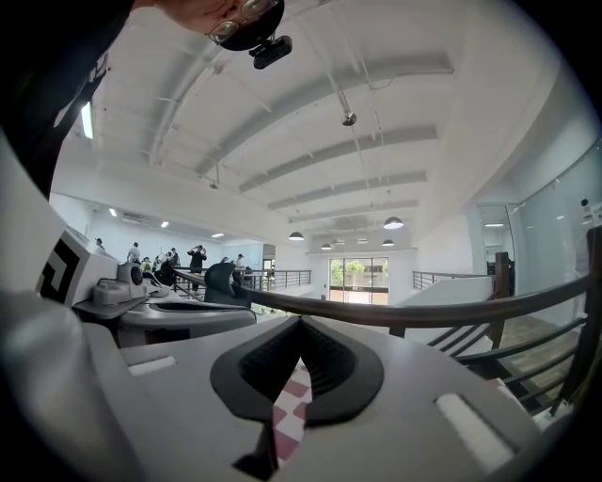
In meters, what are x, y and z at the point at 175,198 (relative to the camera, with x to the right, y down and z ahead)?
(-3.371, -1.241, 3.027)

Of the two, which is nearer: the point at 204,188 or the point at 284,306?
the point at 284,306

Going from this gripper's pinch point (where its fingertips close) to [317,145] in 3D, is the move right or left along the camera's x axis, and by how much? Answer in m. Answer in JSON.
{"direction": "right", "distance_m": 0.373}

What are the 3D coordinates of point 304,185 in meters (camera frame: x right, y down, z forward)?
(0.124, -1.753, 4.115)

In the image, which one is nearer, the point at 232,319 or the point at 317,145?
the point at 232,319

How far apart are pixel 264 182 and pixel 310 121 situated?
2027mm

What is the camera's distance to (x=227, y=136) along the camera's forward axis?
2205mm

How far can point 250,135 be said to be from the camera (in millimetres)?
2085

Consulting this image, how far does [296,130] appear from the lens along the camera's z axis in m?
2.258

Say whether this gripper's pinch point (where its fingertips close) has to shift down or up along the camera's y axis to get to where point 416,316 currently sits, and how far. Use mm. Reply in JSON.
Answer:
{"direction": "down", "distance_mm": 198}

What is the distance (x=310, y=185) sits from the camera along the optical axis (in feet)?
13.503

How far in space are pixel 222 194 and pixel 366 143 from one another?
162.07 inches

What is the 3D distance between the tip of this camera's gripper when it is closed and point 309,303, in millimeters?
536

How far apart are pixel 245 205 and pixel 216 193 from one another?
99.8cm

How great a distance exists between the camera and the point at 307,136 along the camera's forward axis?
7.957 ft

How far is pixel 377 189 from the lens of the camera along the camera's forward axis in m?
3.709

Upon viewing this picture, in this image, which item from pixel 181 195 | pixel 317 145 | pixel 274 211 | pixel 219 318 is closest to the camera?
pixel 219 318

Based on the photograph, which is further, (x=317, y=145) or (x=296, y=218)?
(x=296, y=218)

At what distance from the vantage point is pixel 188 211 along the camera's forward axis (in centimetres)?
329.1

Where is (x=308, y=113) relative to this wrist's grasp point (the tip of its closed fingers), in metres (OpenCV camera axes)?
(0.136, -2.183, 1.735)

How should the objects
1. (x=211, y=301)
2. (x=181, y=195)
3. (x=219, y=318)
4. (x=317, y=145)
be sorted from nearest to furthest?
(x=219, y=318) < (x=211, y=301) < (x=317, y=145) < (x=181, y=195)

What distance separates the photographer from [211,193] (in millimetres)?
3730

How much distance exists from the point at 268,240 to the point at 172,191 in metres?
3.402

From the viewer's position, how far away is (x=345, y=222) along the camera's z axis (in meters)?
5.523

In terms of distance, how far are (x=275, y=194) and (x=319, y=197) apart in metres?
1.476

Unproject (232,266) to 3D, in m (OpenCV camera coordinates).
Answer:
(-0.343, 0.117, 0.683)

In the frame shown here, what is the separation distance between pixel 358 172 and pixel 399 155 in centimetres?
109.8
